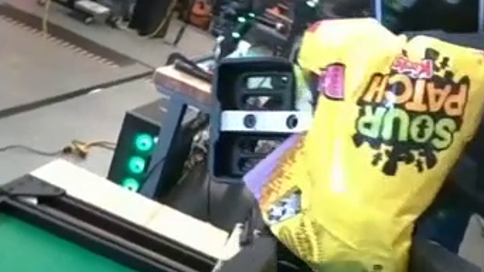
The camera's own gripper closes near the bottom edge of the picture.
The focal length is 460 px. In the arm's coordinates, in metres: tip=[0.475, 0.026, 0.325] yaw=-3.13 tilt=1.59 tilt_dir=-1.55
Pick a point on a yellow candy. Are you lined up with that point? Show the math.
Yellow candy: pixel (392, 133)
Spot straight below the gripper: (345, 259)
Error right in the image ≈ -0.003 m
Error up in the image ≈ 0.000 m
Image right, in the arm's axes = (cos(yaw), sin(yaw)) = (cos(-3.13), sin(-3.13)) = (-1.000, -0.012)
Image up, in the arm's axes = (-sin(yaw), cos(yaw)) = (0.012, -1.000)
Move = error right × image right + error up × image up = -0.003 × (-1.000, -0.012) + 0.000 × (0.012, -1.000) = (0.003, 0.000) m
New position = tip + move = (0.475, 0.026) + (0.003, 0.000) = (0.478, 0.026) m
Length of the move = √(0.003² + 0.000²) = 0.003 m
Lined up (within 0.02 m)? 0.003 < 0.02, so yes
